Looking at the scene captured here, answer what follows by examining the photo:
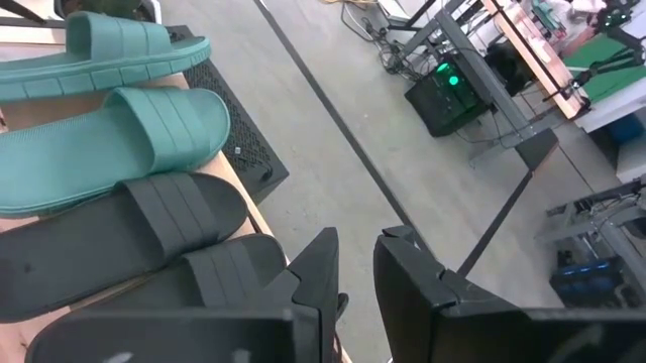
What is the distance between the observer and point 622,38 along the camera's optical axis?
97.51 inches

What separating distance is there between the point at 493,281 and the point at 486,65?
62.94 inches

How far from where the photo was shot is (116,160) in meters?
0.337

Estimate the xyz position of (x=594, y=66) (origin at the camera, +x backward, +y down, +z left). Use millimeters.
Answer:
(-2649, -952, -2196)

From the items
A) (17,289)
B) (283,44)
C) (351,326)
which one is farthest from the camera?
(283,44)

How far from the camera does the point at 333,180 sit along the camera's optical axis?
6.231 feet

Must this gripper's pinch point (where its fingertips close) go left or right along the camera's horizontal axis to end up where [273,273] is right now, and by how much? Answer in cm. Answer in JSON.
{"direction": "left", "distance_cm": 6.9}

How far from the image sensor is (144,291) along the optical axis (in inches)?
11.95

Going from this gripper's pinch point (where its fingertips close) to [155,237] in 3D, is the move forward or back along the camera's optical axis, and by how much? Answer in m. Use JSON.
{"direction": "forward", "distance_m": 0.219}

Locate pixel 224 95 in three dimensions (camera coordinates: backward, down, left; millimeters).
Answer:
(-1009, -269, 307)

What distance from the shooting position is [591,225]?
2.606m

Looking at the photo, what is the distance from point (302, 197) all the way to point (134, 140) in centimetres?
138.8

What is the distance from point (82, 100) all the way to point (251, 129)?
0.655 meters

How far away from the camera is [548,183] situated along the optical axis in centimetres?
360.7

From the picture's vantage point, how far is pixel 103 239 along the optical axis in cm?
30.5

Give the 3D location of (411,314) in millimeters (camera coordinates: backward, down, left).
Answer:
(-72, 29, -19)

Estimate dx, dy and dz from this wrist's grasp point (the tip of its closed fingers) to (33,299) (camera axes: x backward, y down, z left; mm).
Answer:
(-152, 76, 244)

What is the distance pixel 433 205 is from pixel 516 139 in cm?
92.1

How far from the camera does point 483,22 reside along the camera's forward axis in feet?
8.564

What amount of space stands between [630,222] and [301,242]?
2759mm

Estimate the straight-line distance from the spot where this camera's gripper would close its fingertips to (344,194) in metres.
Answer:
1.799

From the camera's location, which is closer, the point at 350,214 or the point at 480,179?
the point at 350,214

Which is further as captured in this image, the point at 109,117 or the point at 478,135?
the point at 478,135

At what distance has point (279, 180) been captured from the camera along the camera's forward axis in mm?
996

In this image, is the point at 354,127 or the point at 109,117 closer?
the point at 109,117

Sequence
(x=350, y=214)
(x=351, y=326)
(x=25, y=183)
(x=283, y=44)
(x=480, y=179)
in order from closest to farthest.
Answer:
(x=25, y=183), (x=351, y=326), (x=350, y=214), (x=283, y=44), (x=480, y=179)

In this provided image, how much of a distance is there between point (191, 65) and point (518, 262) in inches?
113.44
